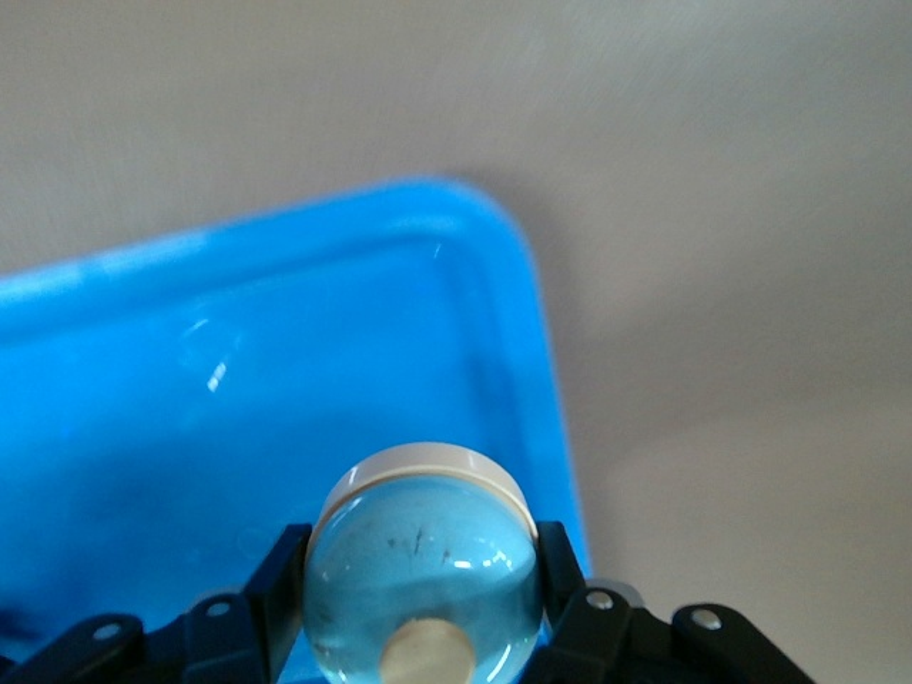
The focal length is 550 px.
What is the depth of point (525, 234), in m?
0.20
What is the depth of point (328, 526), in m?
0.13
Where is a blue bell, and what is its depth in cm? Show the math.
Location: (423, 572)
Edges: (305, 562), (537, 562)
Size in the image = 537 − 305 = 232 px
True size ≈ 5.5 cm
Distance from the camera = focal length × true size ÷ size in the image = 550 × 5.5 ÷ 232 = 13.0 cm
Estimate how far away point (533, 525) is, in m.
0.14
